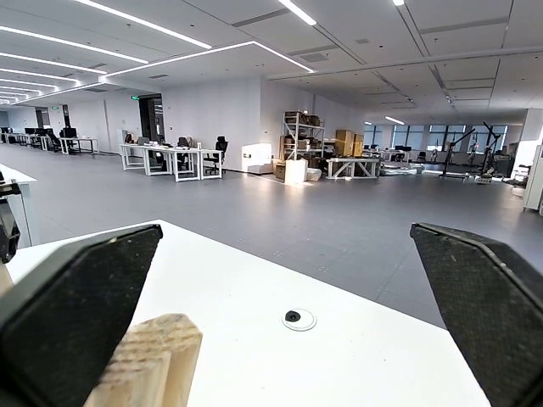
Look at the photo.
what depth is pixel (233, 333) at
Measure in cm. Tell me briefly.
Seen from the camera, pixel (233, 333) lies at a depth of 39.3 cm.
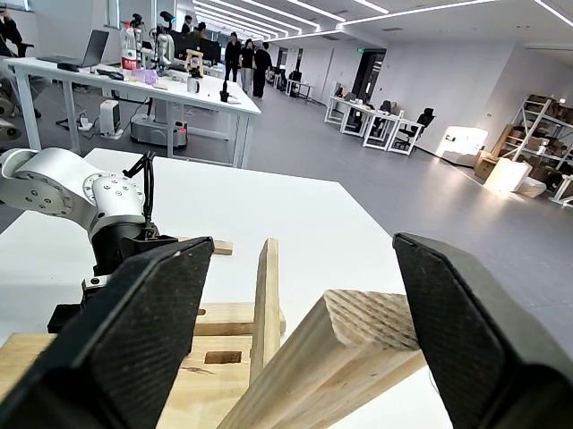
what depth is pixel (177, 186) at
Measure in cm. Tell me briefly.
Seen from the camera, pixel (177, 186) lies at a depth of 60.0 cm.
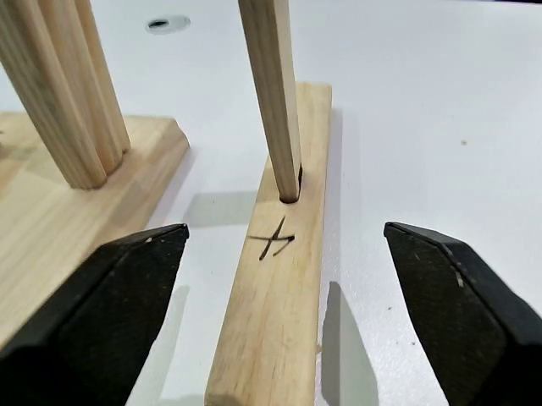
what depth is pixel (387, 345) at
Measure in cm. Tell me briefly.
Seen from the camera, pixel (387, 345) lies at a depth of 11.4 cm.
